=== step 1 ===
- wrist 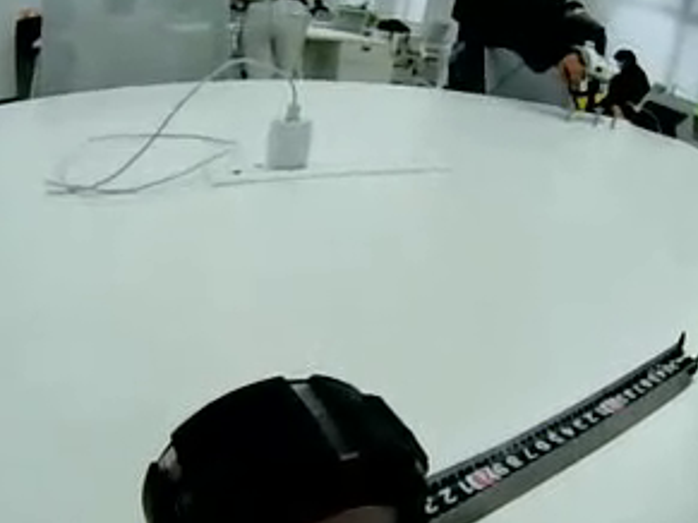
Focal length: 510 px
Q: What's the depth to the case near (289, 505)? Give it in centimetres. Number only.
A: 10.8
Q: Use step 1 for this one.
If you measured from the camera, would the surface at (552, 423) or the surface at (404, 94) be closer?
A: surface at (552, 423)
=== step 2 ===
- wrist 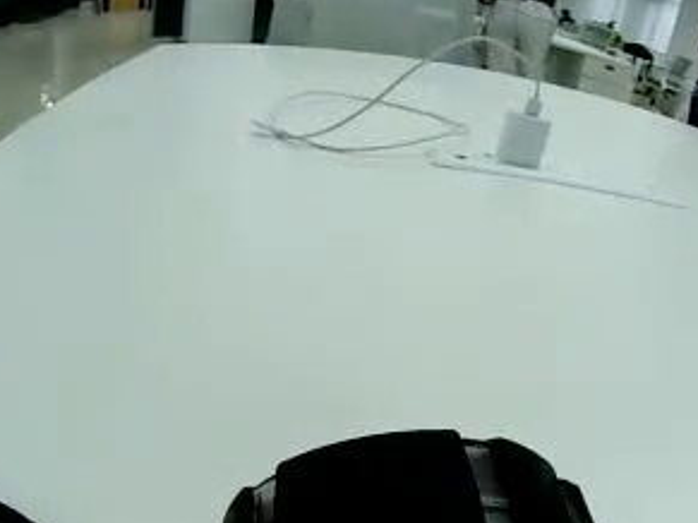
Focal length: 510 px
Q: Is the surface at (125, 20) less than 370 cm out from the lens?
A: No.
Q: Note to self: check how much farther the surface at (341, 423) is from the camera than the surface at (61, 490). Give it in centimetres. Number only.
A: 4.4
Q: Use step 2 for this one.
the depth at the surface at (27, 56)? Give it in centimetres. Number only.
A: 370.8
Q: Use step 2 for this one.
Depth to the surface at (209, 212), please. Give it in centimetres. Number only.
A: 33.8
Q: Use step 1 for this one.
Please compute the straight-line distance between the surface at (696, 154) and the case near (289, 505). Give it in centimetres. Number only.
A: 176.5
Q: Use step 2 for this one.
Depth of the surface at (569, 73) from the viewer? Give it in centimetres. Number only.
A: 293.4
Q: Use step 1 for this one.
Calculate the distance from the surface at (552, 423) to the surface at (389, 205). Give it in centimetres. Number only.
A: 30.3
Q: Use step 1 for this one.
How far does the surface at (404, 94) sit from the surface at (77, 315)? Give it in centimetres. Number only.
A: 100.1
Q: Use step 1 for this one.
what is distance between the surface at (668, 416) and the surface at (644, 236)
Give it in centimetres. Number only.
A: 35.2
